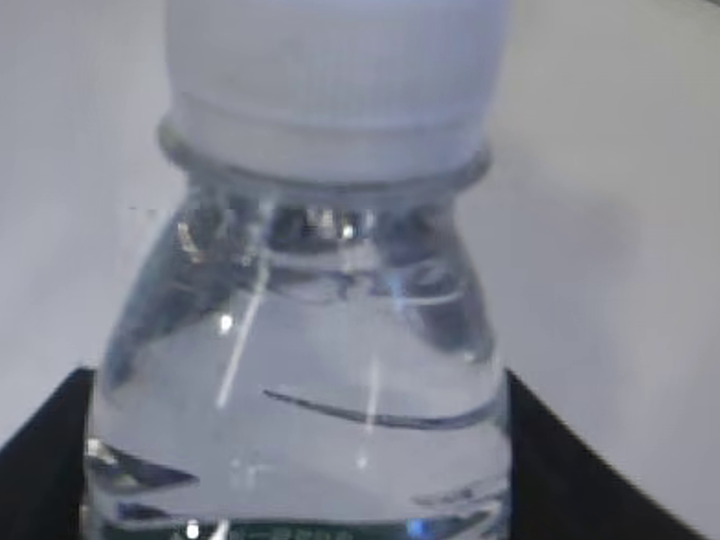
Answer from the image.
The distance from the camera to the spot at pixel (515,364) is 34.7 cm.
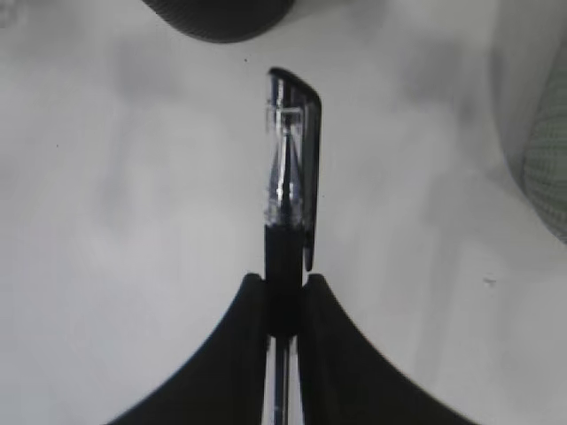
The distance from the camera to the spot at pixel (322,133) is 20.1 cm.
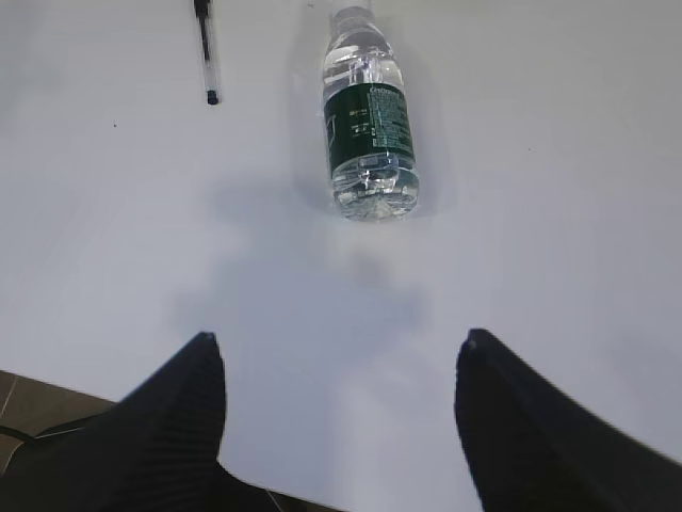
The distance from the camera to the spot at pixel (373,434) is 33.9 cm.
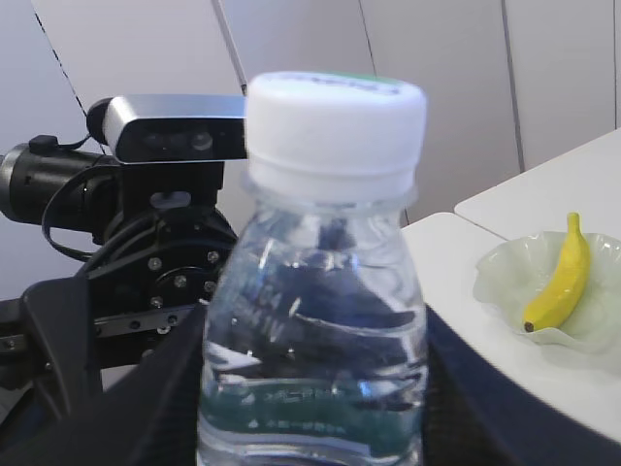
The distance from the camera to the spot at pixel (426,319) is 10.5 cm.
